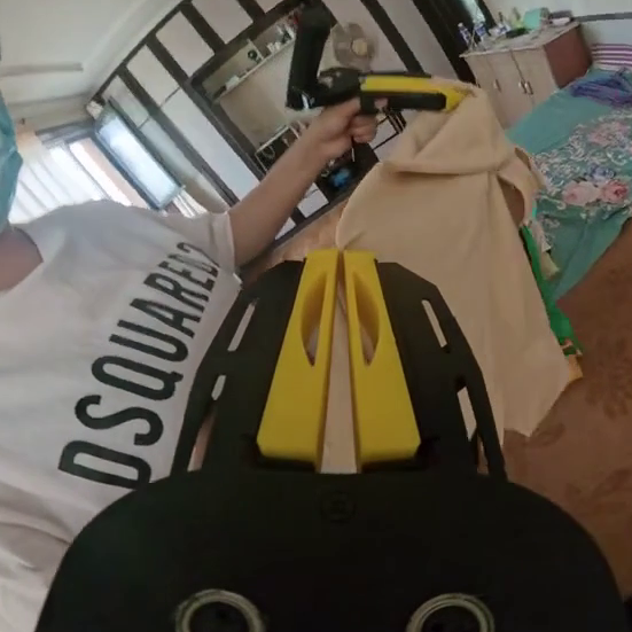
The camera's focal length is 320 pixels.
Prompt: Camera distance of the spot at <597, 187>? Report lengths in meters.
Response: 0.93 metres.

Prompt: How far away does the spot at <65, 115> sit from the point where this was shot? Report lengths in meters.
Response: 2.90 metres.

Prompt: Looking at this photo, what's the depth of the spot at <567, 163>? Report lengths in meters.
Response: 1.12 metres.

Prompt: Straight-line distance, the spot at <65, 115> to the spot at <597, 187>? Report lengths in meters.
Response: 5.25 metres.

